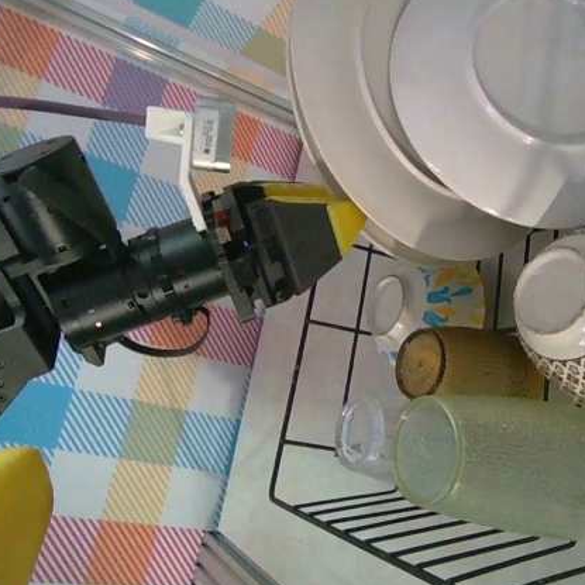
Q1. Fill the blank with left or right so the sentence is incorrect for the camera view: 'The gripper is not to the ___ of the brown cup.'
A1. Left

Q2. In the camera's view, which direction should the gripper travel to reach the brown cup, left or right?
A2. Right

